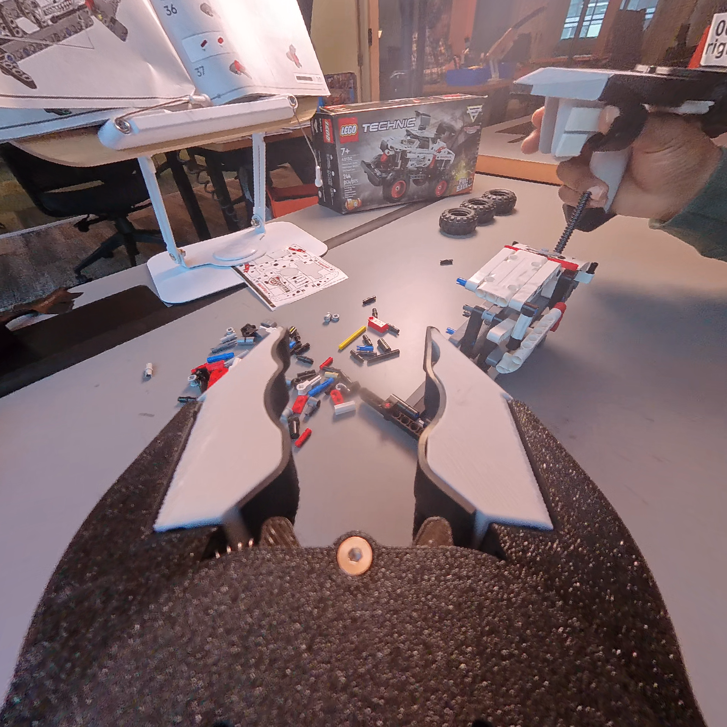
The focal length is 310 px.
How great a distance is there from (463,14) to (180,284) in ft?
15.01

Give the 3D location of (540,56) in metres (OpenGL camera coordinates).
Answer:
(2.012, 3.496, -3.474)

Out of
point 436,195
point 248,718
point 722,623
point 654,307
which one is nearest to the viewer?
point 248,718

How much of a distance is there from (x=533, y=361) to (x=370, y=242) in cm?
29.8

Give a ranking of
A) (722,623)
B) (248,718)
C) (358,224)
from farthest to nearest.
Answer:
(358,224)
(722,623)
(248,718)

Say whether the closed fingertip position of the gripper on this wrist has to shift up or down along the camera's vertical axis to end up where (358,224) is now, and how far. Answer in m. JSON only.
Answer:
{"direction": "up", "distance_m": 0.219}

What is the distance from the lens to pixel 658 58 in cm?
320.8

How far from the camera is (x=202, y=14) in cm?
28.7

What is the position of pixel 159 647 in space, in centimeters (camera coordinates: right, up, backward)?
(-2.8, -3.9, -4.2)

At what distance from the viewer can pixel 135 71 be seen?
25.7 cm

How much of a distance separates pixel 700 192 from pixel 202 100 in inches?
17.82

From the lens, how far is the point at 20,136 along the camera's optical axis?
221mm

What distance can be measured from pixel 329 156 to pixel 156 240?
197.6 centimetres

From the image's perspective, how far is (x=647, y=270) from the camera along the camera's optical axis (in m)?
0.36

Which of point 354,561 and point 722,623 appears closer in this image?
point 354,561

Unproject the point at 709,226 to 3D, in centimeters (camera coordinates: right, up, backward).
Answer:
(30.8, 12.2, -27.1)

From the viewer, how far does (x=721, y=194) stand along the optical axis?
0.25 m

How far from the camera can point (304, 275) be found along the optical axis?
0.39 m

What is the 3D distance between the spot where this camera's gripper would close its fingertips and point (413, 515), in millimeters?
112

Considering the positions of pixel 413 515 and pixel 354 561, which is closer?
pixel 354 561

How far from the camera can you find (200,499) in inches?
2.56

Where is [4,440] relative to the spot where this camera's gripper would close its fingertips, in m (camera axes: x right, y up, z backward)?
(-0.273, -0.073, -0.079)

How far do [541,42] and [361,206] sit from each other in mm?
4762

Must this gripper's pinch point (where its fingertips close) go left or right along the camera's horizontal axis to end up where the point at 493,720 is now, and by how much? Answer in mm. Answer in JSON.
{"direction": "right", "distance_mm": 16}

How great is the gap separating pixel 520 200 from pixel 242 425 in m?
0.65

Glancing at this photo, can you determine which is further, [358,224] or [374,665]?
[358,224]

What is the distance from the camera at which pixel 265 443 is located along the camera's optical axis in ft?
0.26
